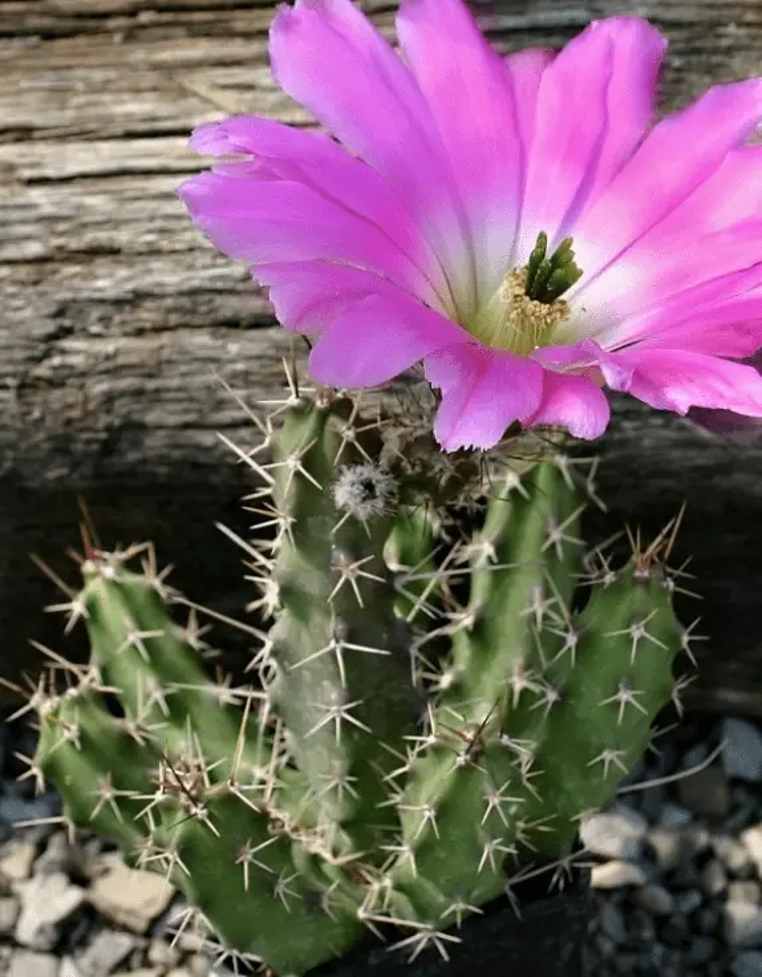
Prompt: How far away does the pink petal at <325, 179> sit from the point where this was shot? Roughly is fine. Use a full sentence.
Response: The pink petal at <325, 179> is at a depth of 27 centimeters.

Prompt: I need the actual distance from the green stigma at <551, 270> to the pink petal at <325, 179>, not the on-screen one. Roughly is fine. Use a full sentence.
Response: As the crow flies, the green stigma at <551, 270> to the pink petal at <325, 179> is 4 centimeters.

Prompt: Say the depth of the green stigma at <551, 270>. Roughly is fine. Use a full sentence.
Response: From the viewpoint of this photo, the green stigma at <551, 270> is 29 centimeters away.

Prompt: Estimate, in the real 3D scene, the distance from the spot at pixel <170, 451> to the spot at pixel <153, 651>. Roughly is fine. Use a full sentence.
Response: Between the spot at pixel <170, 451> and the spot at pixel <153, 651>, the distance is 6 centimeters.

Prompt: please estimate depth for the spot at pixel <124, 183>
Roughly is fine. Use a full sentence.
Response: The distance between the lens and the spot at pixel <124, 183> is 42 centimeters.

